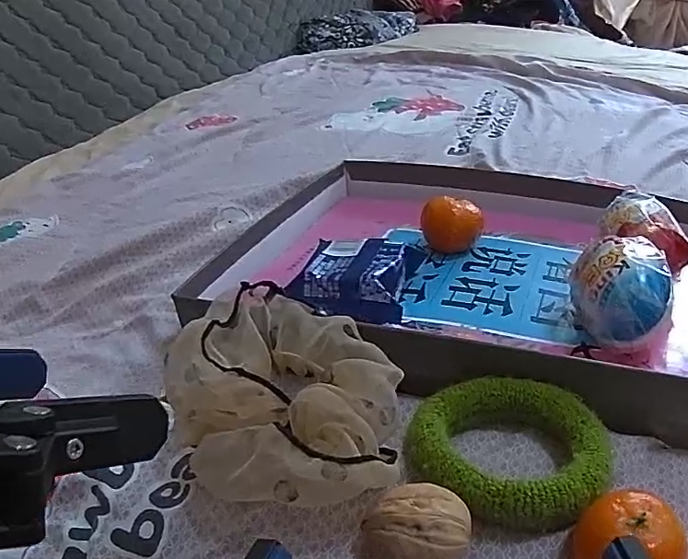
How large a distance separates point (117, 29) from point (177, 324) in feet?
2.67

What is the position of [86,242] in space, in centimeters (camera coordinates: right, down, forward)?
(-22.0, -4.0, 44.9)

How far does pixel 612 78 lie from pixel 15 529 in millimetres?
951

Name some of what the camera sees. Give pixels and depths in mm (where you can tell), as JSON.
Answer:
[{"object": "cream scrunchie", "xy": [282, 401], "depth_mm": 198}, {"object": "blue snack packet", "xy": [355, 282], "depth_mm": 296}, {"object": "mandarin", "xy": [635, 526]}, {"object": "green knitted ring", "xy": [512, 452]}, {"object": "walnut", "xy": [415, 530], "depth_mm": 158}]

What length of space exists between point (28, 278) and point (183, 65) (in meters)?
0.77

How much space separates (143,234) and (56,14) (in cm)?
63.4

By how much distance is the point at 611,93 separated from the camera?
29.48 inches

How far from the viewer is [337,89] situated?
794mm

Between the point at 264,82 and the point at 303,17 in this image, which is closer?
the point at 264,82

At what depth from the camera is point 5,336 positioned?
0.35 m

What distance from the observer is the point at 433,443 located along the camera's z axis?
195mm

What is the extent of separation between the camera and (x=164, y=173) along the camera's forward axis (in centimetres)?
56.8

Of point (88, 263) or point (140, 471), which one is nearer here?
point (140, 471)

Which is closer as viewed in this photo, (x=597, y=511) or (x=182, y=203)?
(x=597, y=511)

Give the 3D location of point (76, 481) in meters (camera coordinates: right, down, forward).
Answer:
(-0.122, 0.081, 0.219)

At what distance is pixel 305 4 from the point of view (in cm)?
140.2

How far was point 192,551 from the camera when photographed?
0.612 feet

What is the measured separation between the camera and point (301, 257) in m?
0.38
